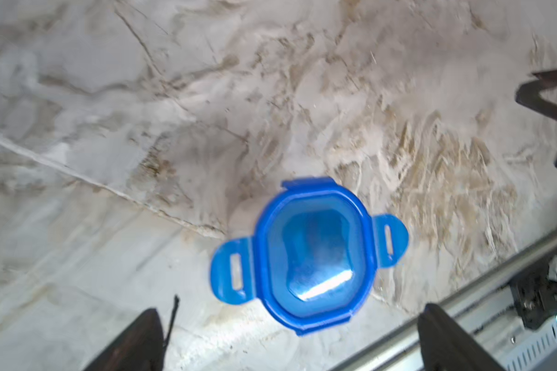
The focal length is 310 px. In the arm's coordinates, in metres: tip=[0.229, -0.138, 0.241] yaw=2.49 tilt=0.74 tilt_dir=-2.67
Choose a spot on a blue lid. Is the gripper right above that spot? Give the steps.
Blue lid: at (318, 246)
Going straight down, the gripper lands at: (236, 269)
Error right in the image ≈ 0.052 m
Error up in the image ≈ 0.009 m
Image right, in the arm's axes = (cos(yaw), sin(yaw)) = (cos(2.49), sin(2.49)) = (-0.795, 0.606)
Image up, in the arm's axes = (-sin(yaw), cos(yaw)) = (-0.606, -0.795)
Move = error right × image right + error up × image up = 0.052 × (-0.795, 0.606) + 0.009 × (-0.606, -0.795) = (-0.047, 0.024) m
Goal = tip + move = (0.229, -0.138) + (-0.047, 0.024) = (0.182, -0.114) m
Length of the move = √((-0.047)² + 0.024²) = 0.053 m
Lined up (within 0.02 m)? 0.053 ≥ 0.02, so no
